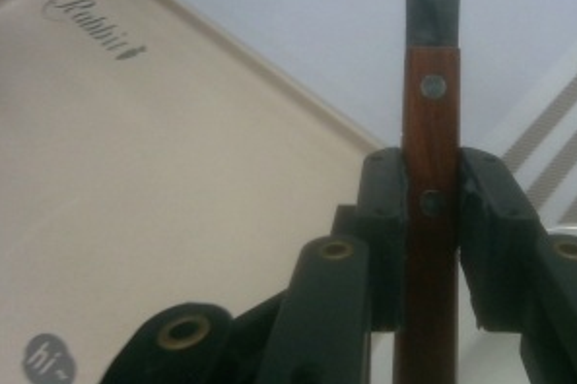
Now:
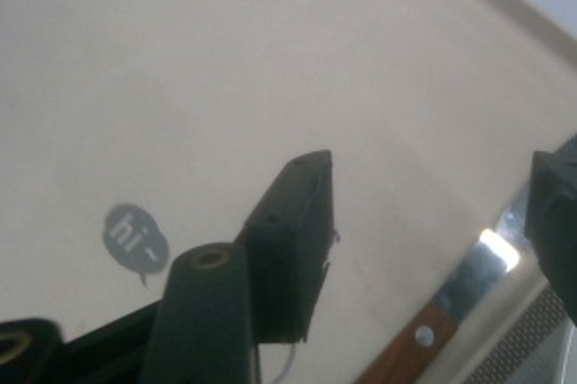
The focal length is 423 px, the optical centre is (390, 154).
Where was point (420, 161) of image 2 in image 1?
[278, 273]
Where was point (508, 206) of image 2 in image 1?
hidden
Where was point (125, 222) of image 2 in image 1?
[41, 349]
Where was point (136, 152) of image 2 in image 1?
[56, 289]
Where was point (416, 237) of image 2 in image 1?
hidden
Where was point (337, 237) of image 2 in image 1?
hidden
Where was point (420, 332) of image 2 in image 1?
out of view
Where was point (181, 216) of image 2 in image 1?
[88, 338]
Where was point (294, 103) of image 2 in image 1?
[182, 235]
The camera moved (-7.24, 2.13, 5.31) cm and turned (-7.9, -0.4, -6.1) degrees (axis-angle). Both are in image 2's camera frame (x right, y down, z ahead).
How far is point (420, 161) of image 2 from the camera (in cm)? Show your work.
In image 1: (278, 273)
Lens distortion: small
With the camera's turn undone = (278, 273) rotated by (7.9, 0.4, 6.1) degrees = (275, 200)
Parallax in x = 275 - 420 = -145 px
Pixels from centre = 275 - 390 = -115 px
Depth = (focal length * move right - pixels from centre * move ahead) / parallax = (423 * (-7.24) - (-115) * 5.31) / (-145) = (-3062.52 - (-610.65)) / (-145) = -2451.87 / (-145) = 16.9 cm
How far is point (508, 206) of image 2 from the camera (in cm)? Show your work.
In image 1: hidden, so can't triangulate
Estimated depth: about 16.2 cm
